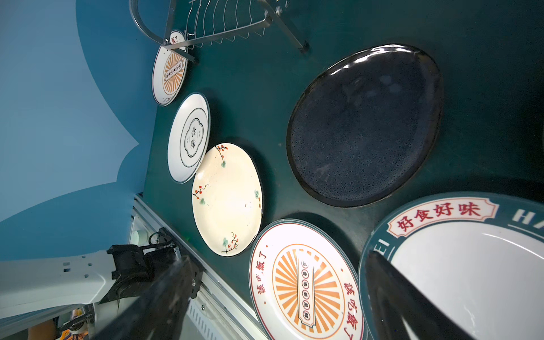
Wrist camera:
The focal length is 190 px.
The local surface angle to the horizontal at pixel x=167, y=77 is 2 deg.
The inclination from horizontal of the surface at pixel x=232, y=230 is 5 deg.
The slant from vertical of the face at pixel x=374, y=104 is 88 deg.
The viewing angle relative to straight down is 36 deg.
